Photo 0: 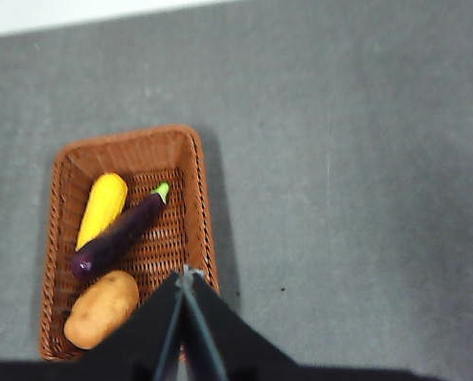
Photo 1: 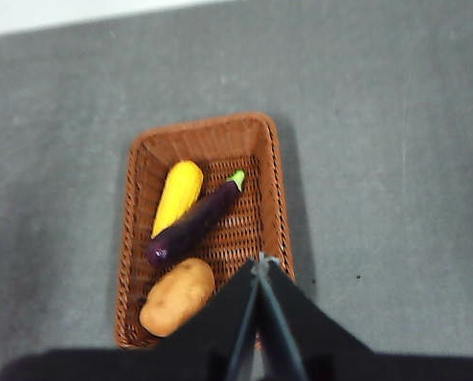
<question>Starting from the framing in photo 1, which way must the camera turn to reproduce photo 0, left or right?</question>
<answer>right</answer>
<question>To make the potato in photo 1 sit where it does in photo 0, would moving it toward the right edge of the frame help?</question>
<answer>no</answer>
